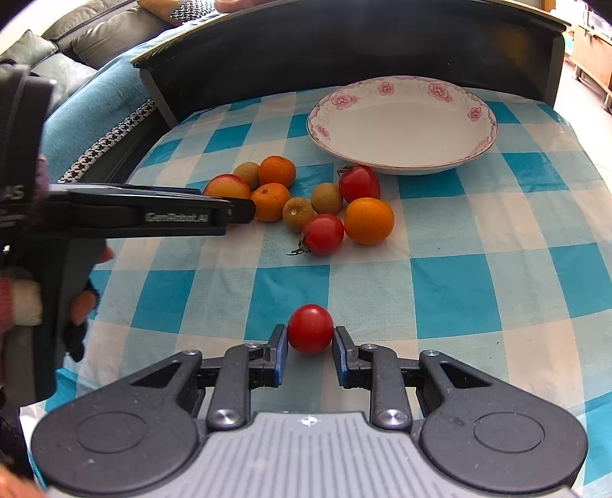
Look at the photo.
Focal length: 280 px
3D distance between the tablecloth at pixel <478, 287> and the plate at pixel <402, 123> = 18.9 cm
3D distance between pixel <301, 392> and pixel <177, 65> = 47.9 cm
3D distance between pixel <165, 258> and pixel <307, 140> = 19.1 cm
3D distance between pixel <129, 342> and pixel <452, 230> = 27.1 cm
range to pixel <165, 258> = 24.0 cm
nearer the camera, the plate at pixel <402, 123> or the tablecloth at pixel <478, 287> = the tablecloth
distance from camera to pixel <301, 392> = 15.6 cm
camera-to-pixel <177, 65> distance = 33.5 cm
